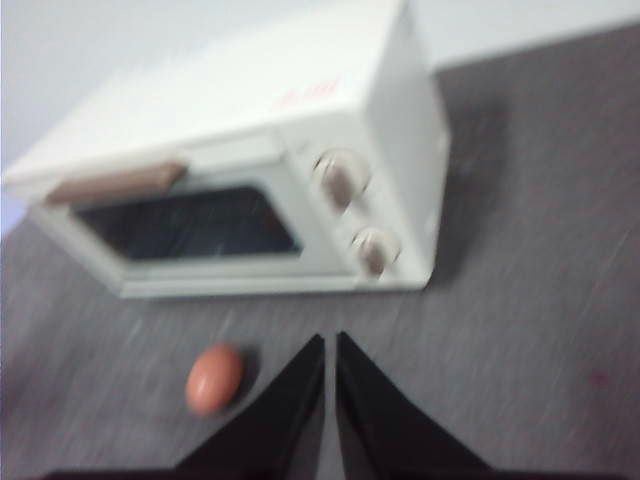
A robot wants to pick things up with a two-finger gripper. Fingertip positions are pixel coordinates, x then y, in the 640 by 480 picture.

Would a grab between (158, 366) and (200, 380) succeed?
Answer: No

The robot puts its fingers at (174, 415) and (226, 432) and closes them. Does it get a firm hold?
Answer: No

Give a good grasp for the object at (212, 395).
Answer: [[190, 407], [251, 385]]

